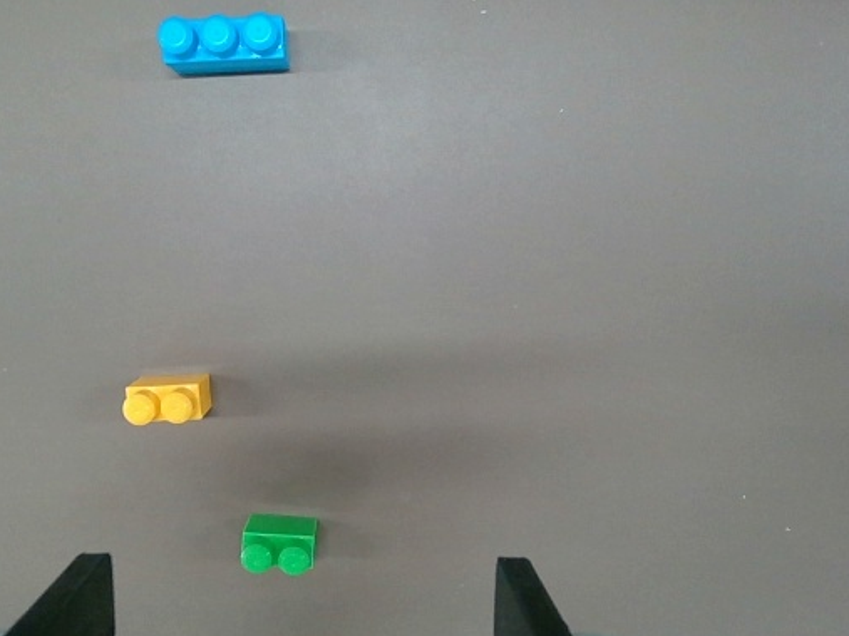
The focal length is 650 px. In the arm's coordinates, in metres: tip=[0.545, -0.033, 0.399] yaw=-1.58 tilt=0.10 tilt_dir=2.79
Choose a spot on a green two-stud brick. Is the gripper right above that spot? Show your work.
Green two-stud brick: pixel (282, 541)
Where the gripper would land: (352, 311)
Gap right in the image ≈ -0.065 m
Gap up in the image ≈ -0.195 m
Image right, in the arm's axes = (cos(yaw), sin(yaw)) = (cos(-1.58), sin(-1.58)) = (-0.009, -1.000)
Image up, in the arm's axes = (-sin(yaw), cos(yaw)) = (1.000, -0.009)
Move = gap right × image right + gap up × image up = -0.065 × (-0.009, -1.000) + (-0.195) × (1.000, -0.009) = (-0.194, 0.067) m
New position = tip + move = (0.545, -0.033) + (-0.194, 0.067) = (0.351, 0.034) m
Length of the move = √((-0.194)² + 0.067²) = 0.205 m
Lined up (within 0.02 m)? 0.205 ≥ 0.02, so no
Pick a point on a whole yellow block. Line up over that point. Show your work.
Whole yellow block: pixel (173, 399)
Where the gripper would land: (352, 311)
Gap right in the image ≈ -0.146 m
Gap up in the image ≈ -0.060 m
Image right, in the arm's axes = (cos(yaw), sin(yaw)) = (cos(-1.58), sin(-1.58)) = (-0.009, -1.000)
Image up, in the arm's axes = (-sin(yaw), cos(yaw)) = (1.000, -0.009)
Move = gap right × image right + gap up × image up = -0.146 × (-0.009, -1.000) + (-0.060) × (1.000, -0.009) = (-0.059, 0.147) m
New position = tip + move = (0.545, -0.033) + (-0.059, 0.147) = (0.486, 0.114) m
Length of the move = √((-0.059)² + 0.147²) = 0.158 m
Lined up before moving (within 0.02 m)? 0.158 ≥ 0.02, so no
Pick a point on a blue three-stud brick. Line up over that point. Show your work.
Blue three-stud brick: pixel (218, 44)
Where the gripper would land: (352, 311)
Gap right in the image ≈ -0.096 m
Gap up in the image ≈ 0.213 m
Image right, in the arm's axes = (cos(yaw), sin(yaw)) = (cos(-1.58), sin(-1.58)) = (-0.009, -1.000)
Image up, in the arm's axes = (-sin(yaw), cos(yaw)) = (1.000, -0.009)
Move = gap right × image right + gap up × image up = -0.096 × (-0.009, -1.000) + 0.213 × (1.000, -0.009) = (0.214, 0.094) m
New position = tip + move = (0.545, -0.033) + (0.214, 0.094) = (0.759, 0.061) m
Length of the move = √(0.214² + 0.094²) = 0.234 m
Lined up before moving (within 0.02 m)? 0.234 ≥ 0.02, so no
